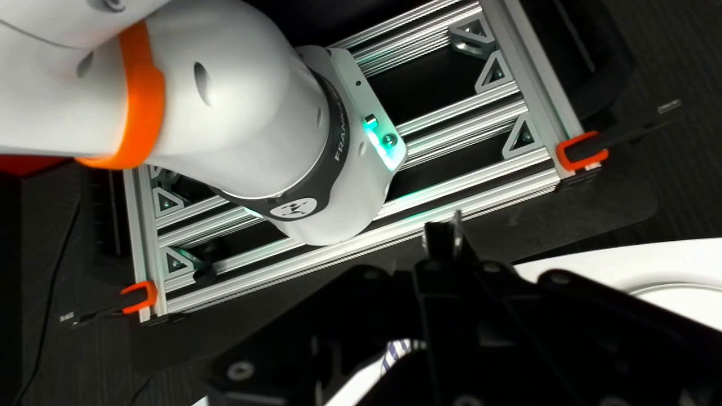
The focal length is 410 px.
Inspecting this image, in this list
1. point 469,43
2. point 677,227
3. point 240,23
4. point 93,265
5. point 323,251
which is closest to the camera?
point 240,23

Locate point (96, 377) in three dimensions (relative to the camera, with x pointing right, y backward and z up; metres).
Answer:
(-0.906, -1.400, -0.584)

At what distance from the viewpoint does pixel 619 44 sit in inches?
15.55

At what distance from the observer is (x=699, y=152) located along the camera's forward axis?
101.2cm

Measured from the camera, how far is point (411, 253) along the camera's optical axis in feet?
1.440

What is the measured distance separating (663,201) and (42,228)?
82.71 inches

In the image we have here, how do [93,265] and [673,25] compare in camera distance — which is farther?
[673,25]

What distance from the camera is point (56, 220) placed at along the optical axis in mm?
1627

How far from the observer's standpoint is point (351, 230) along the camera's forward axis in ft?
1.329

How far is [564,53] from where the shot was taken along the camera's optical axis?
435mm

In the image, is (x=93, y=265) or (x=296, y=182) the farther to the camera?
(x=93, y=265)

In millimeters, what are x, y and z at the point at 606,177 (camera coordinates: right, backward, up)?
(237, -406, 27)

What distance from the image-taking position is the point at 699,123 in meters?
1.026

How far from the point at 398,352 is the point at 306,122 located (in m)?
0.235

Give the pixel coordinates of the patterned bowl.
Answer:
[398, 351]

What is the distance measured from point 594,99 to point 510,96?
0.076 meters

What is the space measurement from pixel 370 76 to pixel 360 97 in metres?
0.066

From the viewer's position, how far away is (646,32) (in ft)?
3.639
